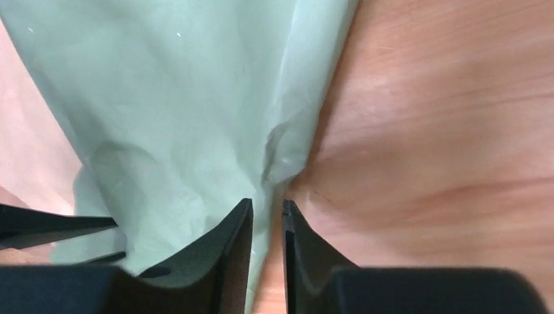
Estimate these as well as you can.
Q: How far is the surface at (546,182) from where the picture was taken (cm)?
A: Roughly 10.4 centimeters.
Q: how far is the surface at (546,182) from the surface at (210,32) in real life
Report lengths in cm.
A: Around 14.0 centimeters.
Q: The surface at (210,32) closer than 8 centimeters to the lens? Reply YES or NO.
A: NO
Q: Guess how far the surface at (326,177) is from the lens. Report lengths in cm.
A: I'd estimate 14.7 centimeters.
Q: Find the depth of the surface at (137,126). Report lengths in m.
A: Roughly 0.205 meters.
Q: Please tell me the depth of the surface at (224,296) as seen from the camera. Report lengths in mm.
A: About 73 millimeters from the camera.
